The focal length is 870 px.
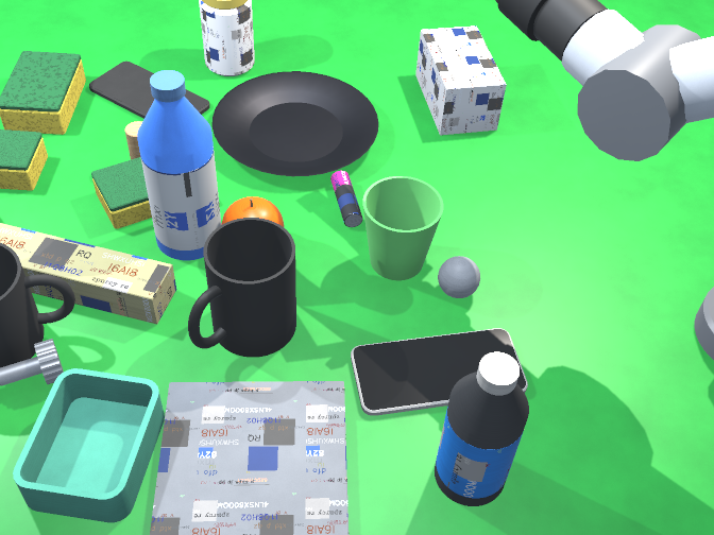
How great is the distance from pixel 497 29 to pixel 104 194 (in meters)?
0.608

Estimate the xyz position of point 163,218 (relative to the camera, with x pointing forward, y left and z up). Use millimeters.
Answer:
(866, 190, 49)

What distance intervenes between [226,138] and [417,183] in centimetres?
25.6

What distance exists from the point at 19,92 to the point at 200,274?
0.329m

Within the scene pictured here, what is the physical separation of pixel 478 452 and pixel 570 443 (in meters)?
0.148

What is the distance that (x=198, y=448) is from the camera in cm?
74.8

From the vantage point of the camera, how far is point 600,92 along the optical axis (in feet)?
2.253

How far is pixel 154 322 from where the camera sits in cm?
84.7

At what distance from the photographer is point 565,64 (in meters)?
0.733

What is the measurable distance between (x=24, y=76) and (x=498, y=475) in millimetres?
717

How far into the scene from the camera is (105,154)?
100.9 cm

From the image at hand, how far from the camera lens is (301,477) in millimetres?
734

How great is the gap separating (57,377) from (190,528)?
0.177m

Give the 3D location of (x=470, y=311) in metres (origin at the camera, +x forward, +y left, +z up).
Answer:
(0.877, -0.114, -0.044)

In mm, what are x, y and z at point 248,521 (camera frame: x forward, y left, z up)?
(706, 87, -204)

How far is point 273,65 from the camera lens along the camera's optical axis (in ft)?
3.736

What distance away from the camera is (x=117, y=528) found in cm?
71.1

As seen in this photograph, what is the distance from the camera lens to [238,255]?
831 mm
